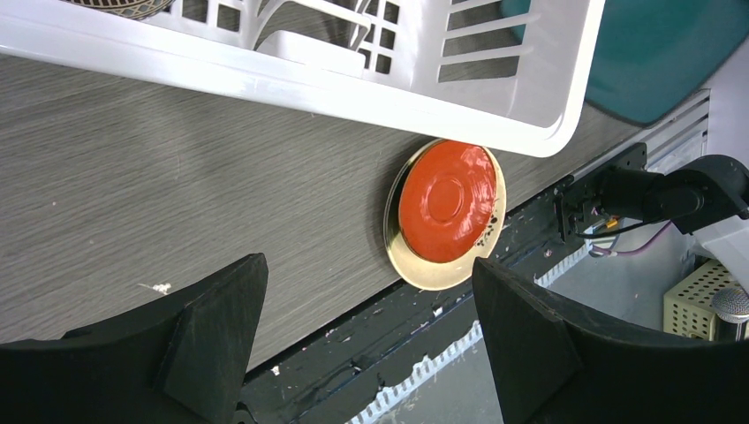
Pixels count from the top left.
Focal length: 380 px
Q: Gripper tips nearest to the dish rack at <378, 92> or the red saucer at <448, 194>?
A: dish rack
